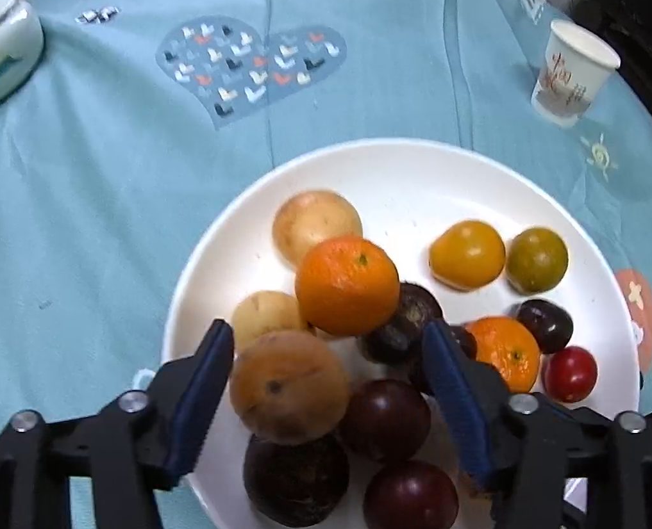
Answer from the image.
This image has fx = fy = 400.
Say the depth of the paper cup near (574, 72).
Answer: 252 mm
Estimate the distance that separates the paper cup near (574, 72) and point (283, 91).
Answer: 247 mm
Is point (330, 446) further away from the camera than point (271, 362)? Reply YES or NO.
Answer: YES
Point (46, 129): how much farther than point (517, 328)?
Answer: 76 mm
